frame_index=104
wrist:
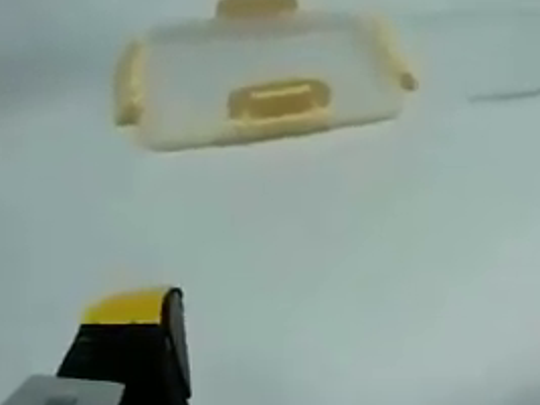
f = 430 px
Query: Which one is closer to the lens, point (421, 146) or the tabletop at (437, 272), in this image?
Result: The tabletop at (437, 272)
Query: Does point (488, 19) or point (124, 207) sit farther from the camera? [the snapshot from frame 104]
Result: Point (488, 19)
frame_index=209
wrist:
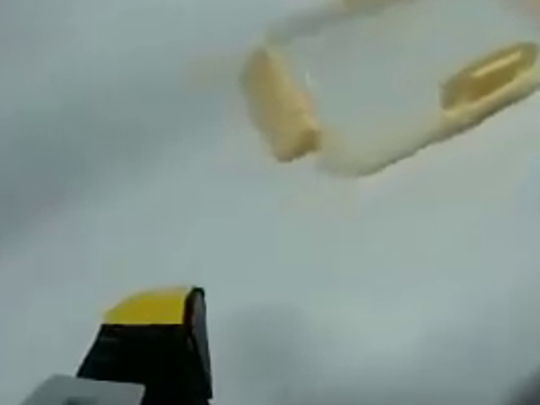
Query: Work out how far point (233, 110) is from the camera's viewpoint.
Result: 22.8 cm
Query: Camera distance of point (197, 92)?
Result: 23.9 cm
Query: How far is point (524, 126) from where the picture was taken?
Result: 18.7 cm
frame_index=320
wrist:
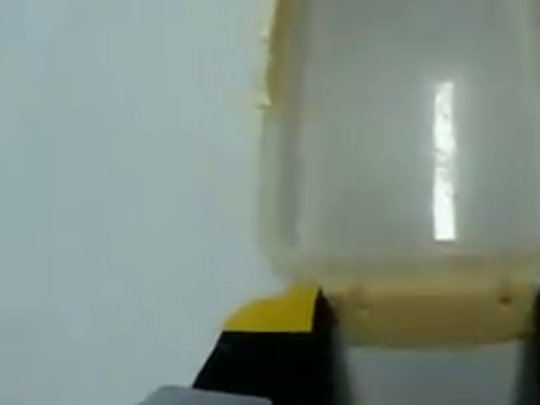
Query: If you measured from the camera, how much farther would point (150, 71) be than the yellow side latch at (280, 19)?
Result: 2.9 cm
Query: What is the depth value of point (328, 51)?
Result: 14.3 cm
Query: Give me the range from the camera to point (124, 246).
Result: 17.5 cm
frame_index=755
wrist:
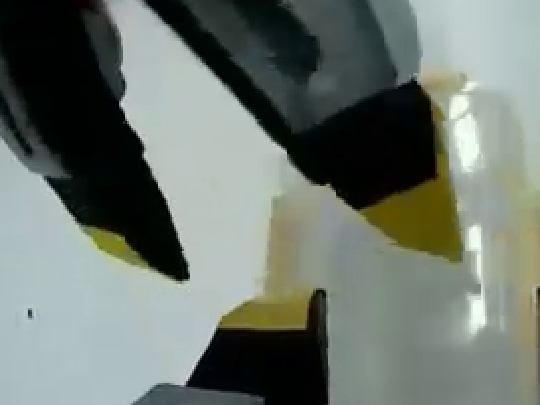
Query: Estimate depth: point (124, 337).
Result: 31.9 cm
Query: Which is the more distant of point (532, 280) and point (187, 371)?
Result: Point (187, 371)
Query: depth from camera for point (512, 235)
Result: 21.0 cm
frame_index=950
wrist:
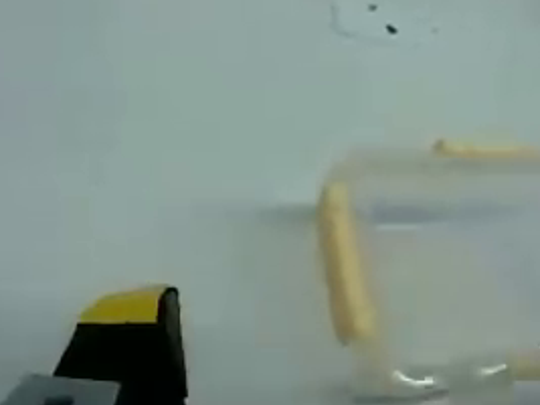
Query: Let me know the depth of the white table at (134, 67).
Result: 28.6 cm
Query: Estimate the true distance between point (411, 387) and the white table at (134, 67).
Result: 26.2 cm
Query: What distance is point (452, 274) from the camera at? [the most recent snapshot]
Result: 24.1 cm
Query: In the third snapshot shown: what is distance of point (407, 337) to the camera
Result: 11.9 cm
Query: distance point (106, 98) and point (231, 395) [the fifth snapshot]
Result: 19.2 cm
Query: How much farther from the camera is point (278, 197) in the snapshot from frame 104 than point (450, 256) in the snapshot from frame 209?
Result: 6.9 cm
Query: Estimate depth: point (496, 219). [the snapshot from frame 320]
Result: 11.3 cm
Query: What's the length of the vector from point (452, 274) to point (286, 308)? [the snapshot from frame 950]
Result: 10.2 cm
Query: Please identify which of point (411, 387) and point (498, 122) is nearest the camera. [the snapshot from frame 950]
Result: Point (411, 387)
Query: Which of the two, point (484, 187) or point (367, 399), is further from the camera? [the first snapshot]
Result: Point (484, 187)
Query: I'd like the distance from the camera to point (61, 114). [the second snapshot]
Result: 25.4 cm
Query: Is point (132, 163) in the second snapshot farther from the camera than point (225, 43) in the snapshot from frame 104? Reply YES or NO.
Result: NO
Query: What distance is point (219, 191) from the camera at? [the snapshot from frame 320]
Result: 16.2 cm
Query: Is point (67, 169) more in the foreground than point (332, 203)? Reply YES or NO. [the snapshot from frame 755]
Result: YES
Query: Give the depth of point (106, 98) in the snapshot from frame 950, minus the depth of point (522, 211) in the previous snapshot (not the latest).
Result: 5.8 cm
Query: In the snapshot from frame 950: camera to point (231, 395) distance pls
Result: 19.4 cm
